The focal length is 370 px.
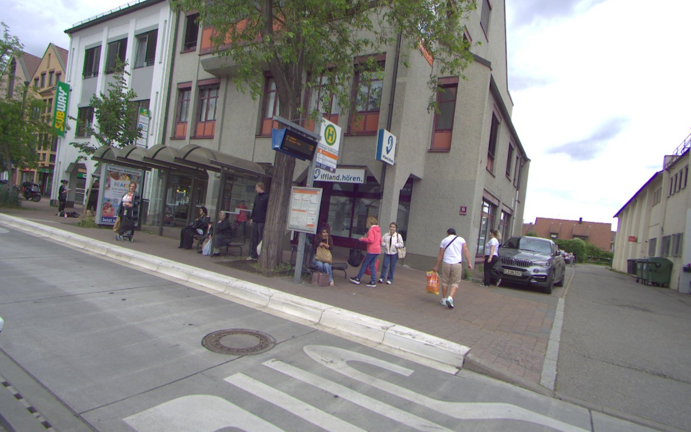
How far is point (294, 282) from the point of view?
24.5 feet

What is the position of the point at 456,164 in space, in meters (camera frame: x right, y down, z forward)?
(3.66, -1.62, 12.12)

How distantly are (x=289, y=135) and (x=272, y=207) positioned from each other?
90.4 inches

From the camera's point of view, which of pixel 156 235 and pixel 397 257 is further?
pixel 156 235

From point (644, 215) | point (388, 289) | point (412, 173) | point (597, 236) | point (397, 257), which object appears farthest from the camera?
point (597, 236)

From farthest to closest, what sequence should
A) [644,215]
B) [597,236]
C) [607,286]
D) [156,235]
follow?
[597,236]
[644,215]
[607,286]
[156,235]

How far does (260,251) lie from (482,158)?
8.70m

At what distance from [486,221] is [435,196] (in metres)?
6.84

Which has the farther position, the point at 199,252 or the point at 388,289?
the point at 199,252

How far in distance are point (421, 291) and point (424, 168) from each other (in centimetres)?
528

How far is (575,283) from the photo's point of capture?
15454 mm

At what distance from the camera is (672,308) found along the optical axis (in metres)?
10.8

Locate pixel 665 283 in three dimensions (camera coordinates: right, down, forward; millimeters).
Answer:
(15951, 3247, 18073)

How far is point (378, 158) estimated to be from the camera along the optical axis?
1003cm

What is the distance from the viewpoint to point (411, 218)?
1279cm

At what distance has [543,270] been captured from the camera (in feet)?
35.2

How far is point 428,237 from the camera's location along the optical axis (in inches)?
490

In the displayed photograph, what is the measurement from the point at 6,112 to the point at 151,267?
52.9 feet

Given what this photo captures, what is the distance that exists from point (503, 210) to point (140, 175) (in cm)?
1717

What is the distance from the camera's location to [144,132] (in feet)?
57.1

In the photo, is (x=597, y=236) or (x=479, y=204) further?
(x=597, y=236)

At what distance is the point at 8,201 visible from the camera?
18.0 meters

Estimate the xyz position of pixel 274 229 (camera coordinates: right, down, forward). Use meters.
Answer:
(-1.66, 0.31, 8.65)
